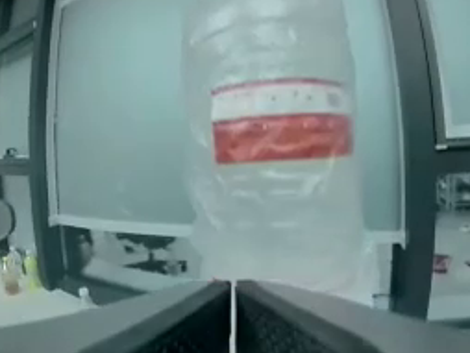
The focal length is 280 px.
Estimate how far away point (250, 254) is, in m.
0.341
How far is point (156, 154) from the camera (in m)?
1.097
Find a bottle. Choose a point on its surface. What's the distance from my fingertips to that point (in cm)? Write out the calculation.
Where the fingertips would meet: pixel (211, 277), depth ≈ 10.7 cm
Bottle: pixel (272, 183), depth ≈ 31.7 cm
Forward = object depth - fingertip depth = 31.7 - 10.7 = 21.0 cm
Right of the fingertips ≈ 5.8 cm
Down from the fingertips ≈ -0.9 cm
Distance = √(forward² + right² + down²) = √(21.0² + 5.8² + (-0.9)²) = 21.8 cm
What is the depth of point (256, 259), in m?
0.341
